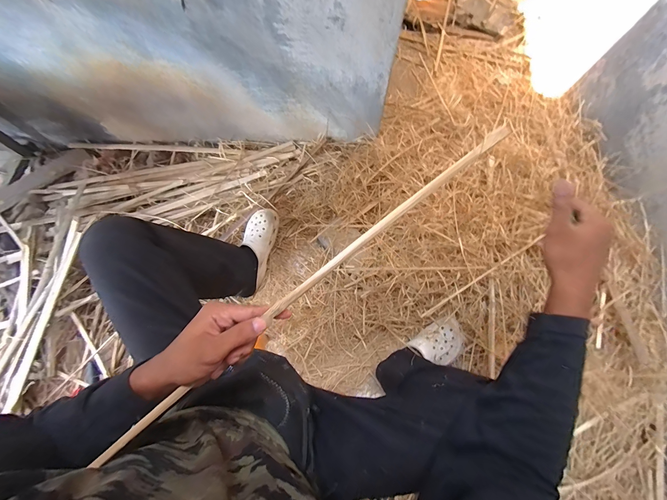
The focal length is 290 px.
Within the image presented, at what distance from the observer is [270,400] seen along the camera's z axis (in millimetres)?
423

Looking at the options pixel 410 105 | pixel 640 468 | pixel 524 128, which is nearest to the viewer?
pixel 640 468

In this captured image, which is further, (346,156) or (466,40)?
(466,40)

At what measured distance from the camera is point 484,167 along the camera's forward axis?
2.838ft

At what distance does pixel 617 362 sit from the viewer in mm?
661

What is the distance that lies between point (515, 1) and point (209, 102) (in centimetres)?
134.9

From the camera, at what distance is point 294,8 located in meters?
0.59

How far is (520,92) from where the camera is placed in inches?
40.92

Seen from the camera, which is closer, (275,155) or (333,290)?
(333,290)

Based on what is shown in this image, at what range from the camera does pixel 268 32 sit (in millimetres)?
639

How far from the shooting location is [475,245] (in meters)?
0.73

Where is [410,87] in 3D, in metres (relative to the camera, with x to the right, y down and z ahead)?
(0.297, -0.627, 1.115)

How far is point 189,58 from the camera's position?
0.72 metres

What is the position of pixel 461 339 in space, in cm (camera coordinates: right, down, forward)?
(33.5, 23.4, 75.1)

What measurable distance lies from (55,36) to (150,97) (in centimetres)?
22.1

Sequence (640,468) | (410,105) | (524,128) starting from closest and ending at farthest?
(640,468)
(524,128)
(410,105)

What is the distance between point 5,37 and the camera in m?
0.67

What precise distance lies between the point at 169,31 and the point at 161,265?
21.27 inches

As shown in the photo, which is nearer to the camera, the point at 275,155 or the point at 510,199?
the point at 510,199

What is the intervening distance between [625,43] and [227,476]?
1394 millimetres

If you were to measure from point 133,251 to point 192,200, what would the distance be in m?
0.48

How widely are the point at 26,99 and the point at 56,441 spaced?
3.531 feet

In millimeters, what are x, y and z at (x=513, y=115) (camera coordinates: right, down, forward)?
(619, -460, 990)
